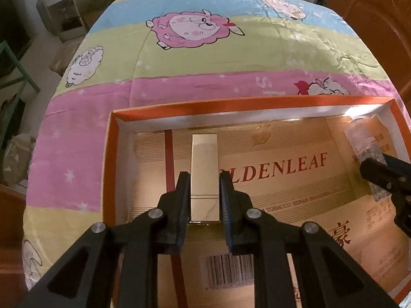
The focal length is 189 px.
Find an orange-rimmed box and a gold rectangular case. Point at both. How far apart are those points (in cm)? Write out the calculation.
Orange-rimmed box: pixel (239, 102), depth ≈ 13.0 cm
Gold rectangular case: pixel (204, 160), depth ≈ 11.9 cm
Gap across the image ≈ 4.5 cm
Depth gap = 13.0 - 11.9 = 1.1 cm
Distance = √(gap across the image² + depth gap²) = √(4.5² + 1.1²) = 4.6 cm
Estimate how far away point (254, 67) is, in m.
0.192
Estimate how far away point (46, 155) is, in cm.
13.4
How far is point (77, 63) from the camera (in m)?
0.198
